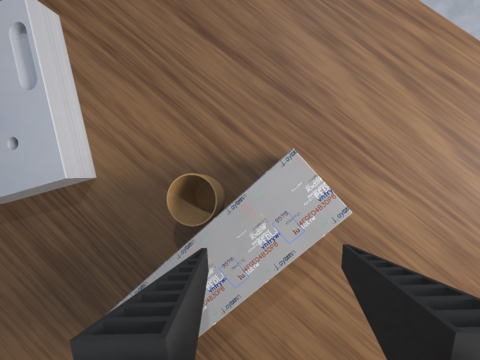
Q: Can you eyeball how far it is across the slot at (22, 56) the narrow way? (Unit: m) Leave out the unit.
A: 0.024
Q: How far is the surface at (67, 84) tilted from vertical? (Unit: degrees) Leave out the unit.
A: 0
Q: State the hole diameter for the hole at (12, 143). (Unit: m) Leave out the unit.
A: 0.015
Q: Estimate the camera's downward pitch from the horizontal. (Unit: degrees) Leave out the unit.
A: 80
